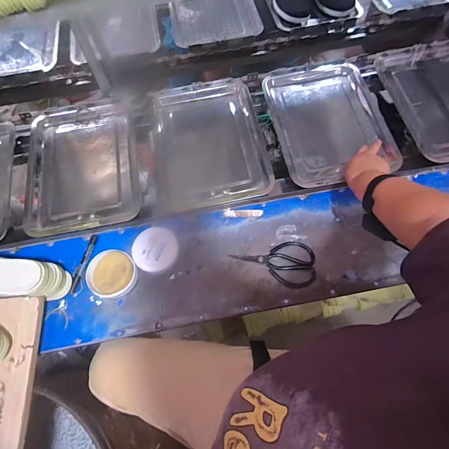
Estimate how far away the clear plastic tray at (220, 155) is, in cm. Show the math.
Opposite edges: (213, 80), (212, 206)
Actual size parallel to the image plane ≈ 32.3 cm
Size in pixels = √((213 − 212)² + (206 − 80)²) = 126 px
Focal length ≈ 290 px
Depth = focal length × actual size / size in pixels = 290 × 32.3 / 126 = 74.3 cm
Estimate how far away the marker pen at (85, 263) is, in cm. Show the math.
Opposite edges: (96, 234), (70, 292)
Actual size parallel to the image plane ≈ 14.5 cm
Size in pixels = √((96 − 70)² + (292 − 234)²) = 64 px
Depth = focal length × actual size / size in pixels = 290 × 14.5 / 64 = 65.7 cm
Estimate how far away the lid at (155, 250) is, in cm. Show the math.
Opposite edges: (131, 250), (179, 250)
Actual size parallel to the image plane ≈ 11.0 cm
Size in pixels = 179 − 131 = 48 px
Depth = focal length × actual size / size in pixels = 290 × 11.0 / 48 = 66.5 cm
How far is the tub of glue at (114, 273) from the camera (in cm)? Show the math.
Opposite edges: (85, 273), (137, 273)
Actual size parallel to the image plane ≈ 11.4 cm
Size in pixels = 137 − 85 = 52 px
Depth = focal length × actual size / size in pixels = 290 × 11.4 / 52 = 63.6 cm
